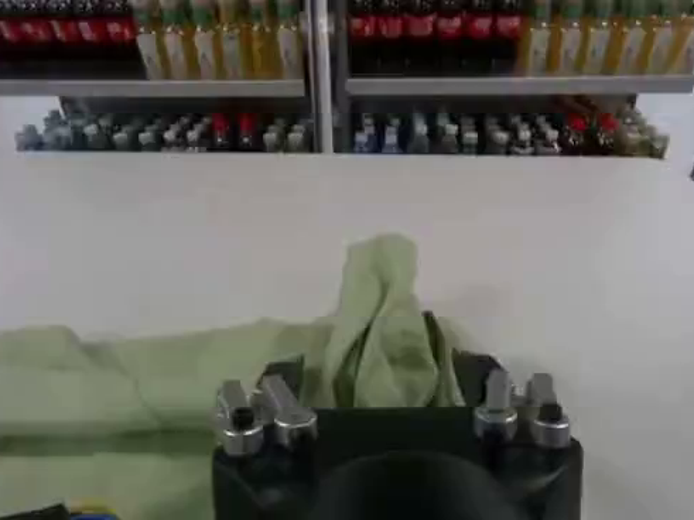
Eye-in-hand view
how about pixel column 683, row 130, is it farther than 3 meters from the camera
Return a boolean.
false
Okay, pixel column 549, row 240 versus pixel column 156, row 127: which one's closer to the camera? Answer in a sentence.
Depth-wise, of pixel column 549, row 240 and pixel column 156, row 127, the nearer is pixel column 549, row 240.
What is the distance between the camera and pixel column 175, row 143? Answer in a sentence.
The camera is separated from pixel column 175, row 143 by 1.35 meters.
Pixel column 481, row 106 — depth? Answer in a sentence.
The distance from the camera to pixel column 481, row 106 is 1.44 meters.
